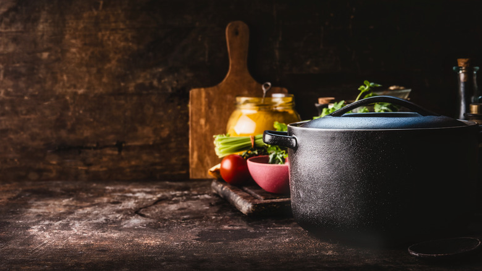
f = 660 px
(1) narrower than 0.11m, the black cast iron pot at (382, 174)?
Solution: no
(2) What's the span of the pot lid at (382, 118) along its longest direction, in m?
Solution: Roughly 0.203m.
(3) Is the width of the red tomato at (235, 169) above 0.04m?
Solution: yes
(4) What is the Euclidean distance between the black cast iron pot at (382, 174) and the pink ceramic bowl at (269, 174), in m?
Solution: I'd say 0.258m.
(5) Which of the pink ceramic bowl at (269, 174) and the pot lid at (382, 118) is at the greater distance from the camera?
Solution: Probably the pink ceramic bowl.
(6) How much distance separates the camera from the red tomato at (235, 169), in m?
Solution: Around 1.106m.
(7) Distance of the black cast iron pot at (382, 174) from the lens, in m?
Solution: I'd estimate 0.795m.
